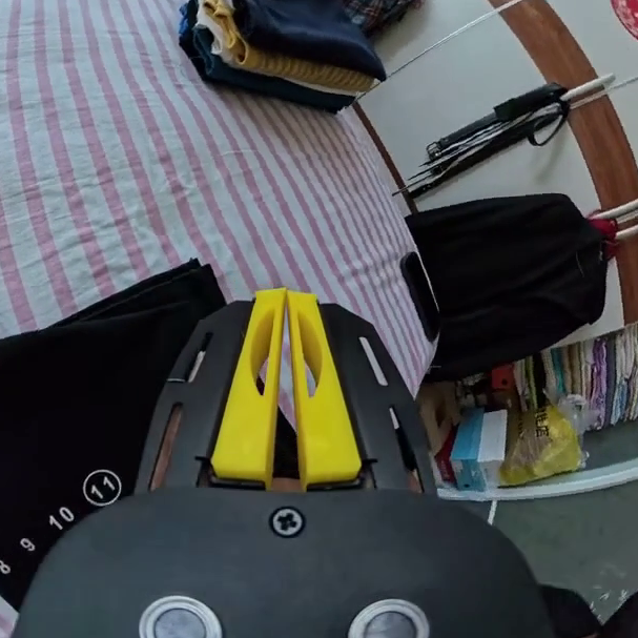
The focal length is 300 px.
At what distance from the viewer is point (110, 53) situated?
12.39 inches

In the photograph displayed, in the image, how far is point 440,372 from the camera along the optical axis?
1.945 meters

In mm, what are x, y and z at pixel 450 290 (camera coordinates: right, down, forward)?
(785, -156, 1682)

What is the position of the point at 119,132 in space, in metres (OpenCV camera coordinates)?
(-0.300, -0.283, 0.327)

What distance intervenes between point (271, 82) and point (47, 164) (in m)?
0.548

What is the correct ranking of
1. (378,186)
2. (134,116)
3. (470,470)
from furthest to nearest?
(470,470) > (378,186) > (134,116)

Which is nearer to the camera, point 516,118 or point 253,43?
point 253,43

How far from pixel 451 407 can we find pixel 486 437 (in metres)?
0.452

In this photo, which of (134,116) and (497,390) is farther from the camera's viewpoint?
(497,390)

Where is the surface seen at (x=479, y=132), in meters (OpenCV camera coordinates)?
(0.986, -1.050, 1.400)

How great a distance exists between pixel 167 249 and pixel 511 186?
1890 mm

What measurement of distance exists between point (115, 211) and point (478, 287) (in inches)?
69.41

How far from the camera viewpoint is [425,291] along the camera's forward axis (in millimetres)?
968

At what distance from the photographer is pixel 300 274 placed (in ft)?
1.802

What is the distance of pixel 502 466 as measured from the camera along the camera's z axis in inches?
73.83

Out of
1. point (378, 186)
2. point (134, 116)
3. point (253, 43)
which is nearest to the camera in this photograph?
point (134, 116)

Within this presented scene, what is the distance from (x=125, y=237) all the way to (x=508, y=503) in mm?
2800

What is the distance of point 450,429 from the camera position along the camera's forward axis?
2.395m

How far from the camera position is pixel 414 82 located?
1.454 m

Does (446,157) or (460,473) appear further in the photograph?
(460,473)

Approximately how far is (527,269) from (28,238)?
194.6 centimetres

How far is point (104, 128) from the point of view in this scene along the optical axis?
0.309m

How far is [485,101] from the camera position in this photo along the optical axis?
1.309 meters
